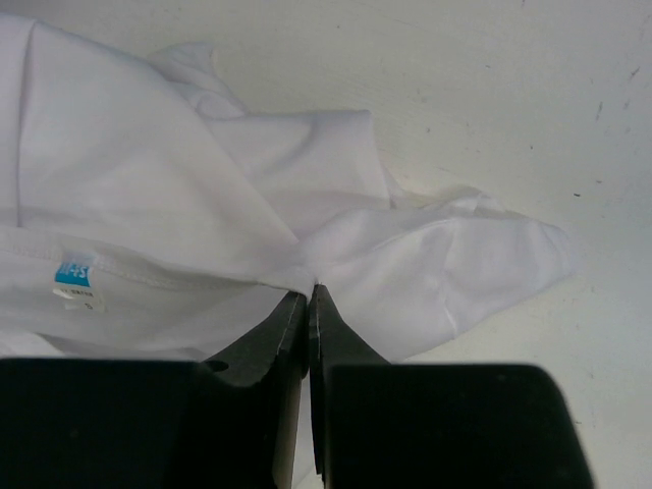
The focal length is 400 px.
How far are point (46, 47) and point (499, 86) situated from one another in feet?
0.96

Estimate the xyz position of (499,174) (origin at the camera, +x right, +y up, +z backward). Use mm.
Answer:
(130, 57, -298)

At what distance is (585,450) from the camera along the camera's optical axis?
1.21 inches

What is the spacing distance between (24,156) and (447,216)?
242 mm

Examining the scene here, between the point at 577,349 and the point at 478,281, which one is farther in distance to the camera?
the point at 577,349

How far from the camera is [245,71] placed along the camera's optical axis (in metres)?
0.28

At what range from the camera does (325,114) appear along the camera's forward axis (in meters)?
0.26

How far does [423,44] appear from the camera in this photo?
29.1cm

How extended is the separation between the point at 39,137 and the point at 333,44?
0.639ft

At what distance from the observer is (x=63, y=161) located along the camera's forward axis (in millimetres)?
221

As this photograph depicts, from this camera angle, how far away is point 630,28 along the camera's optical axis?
1.028 ft

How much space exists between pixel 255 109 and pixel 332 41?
0.07 meters

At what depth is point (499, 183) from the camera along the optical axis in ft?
0.97

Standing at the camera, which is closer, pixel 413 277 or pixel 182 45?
pixel 413 277

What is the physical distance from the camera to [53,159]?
0.720ft

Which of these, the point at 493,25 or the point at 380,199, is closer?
the point at 380,199

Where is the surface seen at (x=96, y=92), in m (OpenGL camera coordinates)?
(-0.127, 0.087, -0.218)
